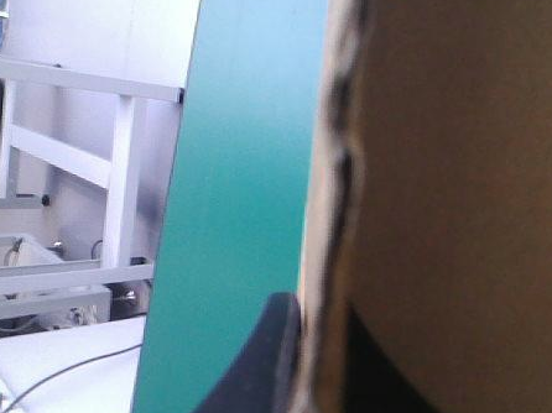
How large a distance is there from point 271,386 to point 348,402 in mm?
11

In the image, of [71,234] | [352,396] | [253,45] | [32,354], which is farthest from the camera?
[71,234]

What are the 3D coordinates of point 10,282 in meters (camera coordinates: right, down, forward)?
(-0.523, 0.149, 1.254)

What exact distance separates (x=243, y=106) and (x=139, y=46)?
129.3cm

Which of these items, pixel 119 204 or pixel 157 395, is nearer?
pixel 157 395

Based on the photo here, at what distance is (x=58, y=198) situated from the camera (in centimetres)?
191.0

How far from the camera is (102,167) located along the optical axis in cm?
147.1

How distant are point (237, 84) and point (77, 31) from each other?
1.626 meters

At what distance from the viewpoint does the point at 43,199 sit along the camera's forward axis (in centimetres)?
196.9

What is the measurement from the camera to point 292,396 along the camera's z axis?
8.5 cm

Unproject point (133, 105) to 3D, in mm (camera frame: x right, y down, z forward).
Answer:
(-320, -228, 1384)

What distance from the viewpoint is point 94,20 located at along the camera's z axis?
5.812 ft

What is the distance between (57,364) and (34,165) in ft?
3.331

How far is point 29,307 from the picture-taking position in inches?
54.23

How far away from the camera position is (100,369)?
1232mm

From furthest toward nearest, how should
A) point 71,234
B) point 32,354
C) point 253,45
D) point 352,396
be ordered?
point 71,234 → point 32,354 → point 253,45 → point 352,396

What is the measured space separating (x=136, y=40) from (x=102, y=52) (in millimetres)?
185

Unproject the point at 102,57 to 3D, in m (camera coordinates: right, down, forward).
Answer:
(-0.487, -0.421, 1.732)

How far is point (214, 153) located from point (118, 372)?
0.932m

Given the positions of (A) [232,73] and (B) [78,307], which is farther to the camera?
(B) [78,307]

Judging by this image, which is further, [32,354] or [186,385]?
[32,354]

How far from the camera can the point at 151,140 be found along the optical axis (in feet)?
5.023

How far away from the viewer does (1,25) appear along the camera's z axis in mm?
2273
